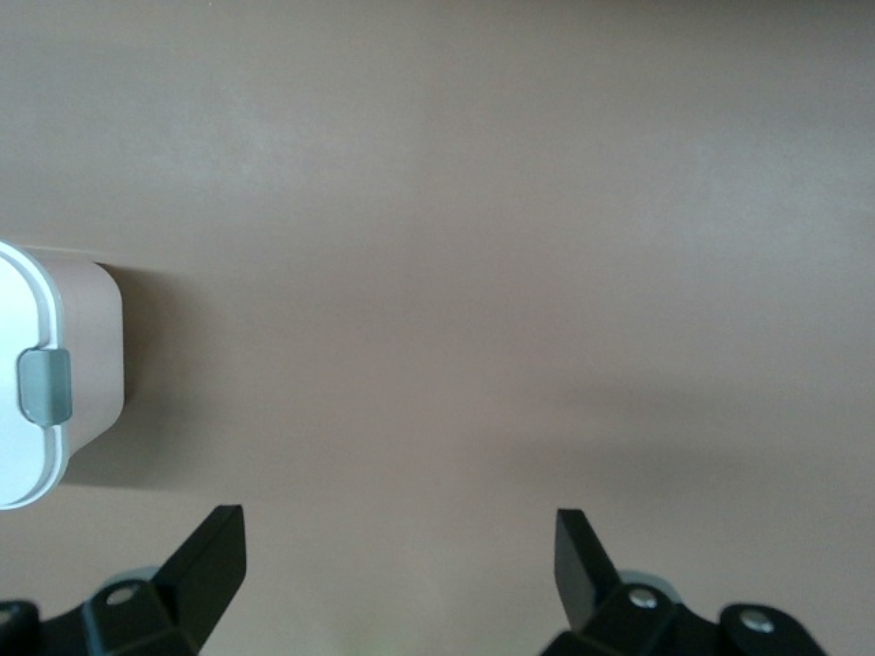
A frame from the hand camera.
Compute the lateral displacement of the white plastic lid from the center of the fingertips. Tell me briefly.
It comes to 32.1 cm left.
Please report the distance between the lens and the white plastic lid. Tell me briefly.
Its depth is about 43.1 cm.
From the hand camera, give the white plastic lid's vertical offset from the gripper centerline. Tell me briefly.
Looks like 0.3 cm up.
